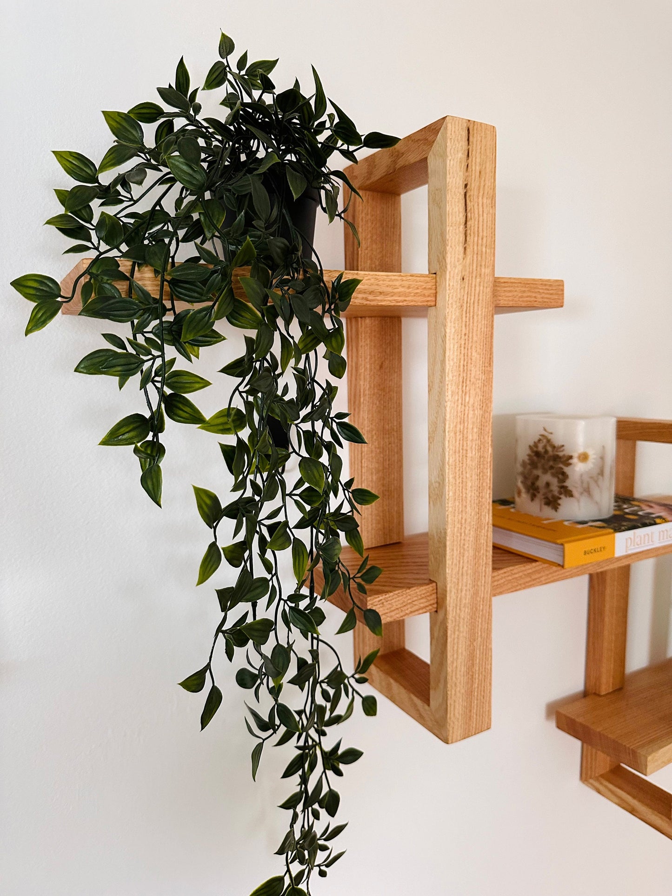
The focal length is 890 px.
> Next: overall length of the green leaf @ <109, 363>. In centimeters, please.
4.4 centimeters
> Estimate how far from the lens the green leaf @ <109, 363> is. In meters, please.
0.595 meters
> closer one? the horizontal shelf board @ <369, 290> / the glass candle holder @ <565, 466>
The horizontal shelf board
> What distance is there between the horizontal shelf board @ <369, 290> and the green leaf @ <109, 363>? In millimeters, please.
239 millimeters
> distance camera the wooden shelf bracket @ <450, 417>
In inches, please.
30.6 inches
